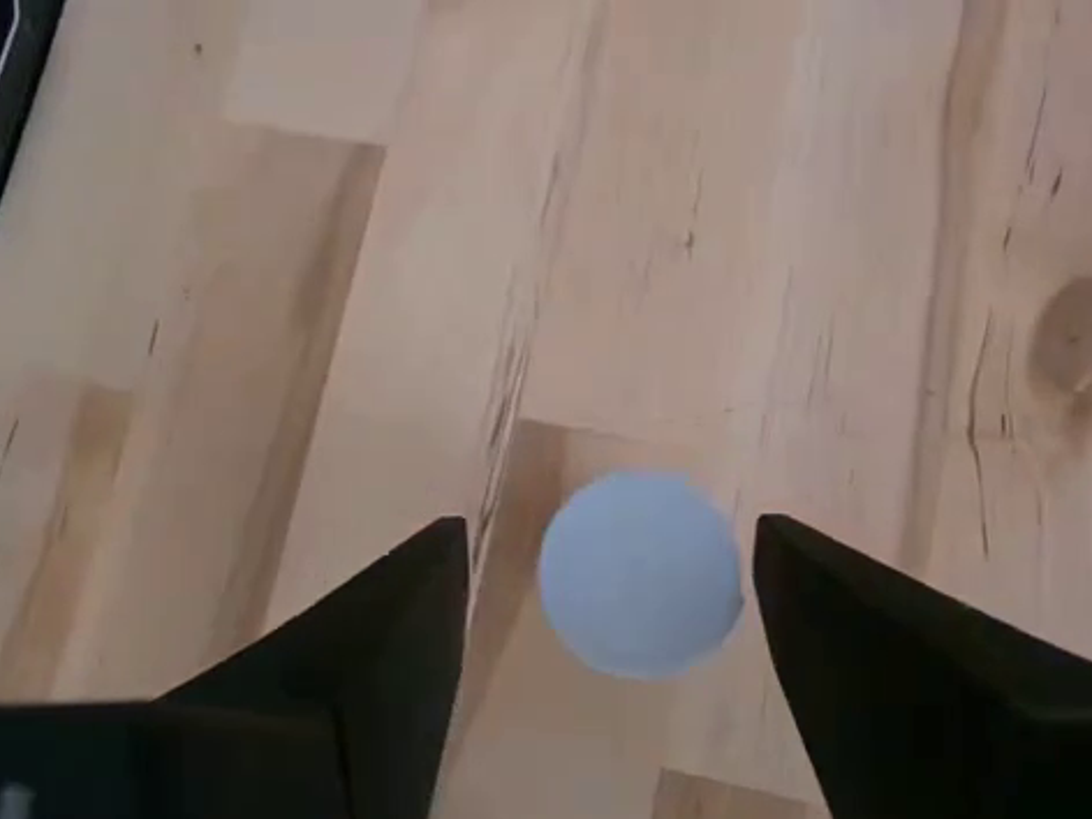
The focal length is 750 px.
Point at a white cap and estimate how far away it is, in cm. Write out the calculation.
Position in the image: (642, 574)
Edges: (642, 473), (642, 679)
Apparent span = 679 - 473 = 206 px
True span ≈ 2.5 cm
Depth = focal length * true span / apparent span = 750 * 2.5 / 206 = 9.1 cm
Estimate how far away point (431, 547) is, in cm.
9.3
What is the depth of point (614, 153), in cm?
16.9
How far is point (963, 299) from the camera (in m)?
0.156
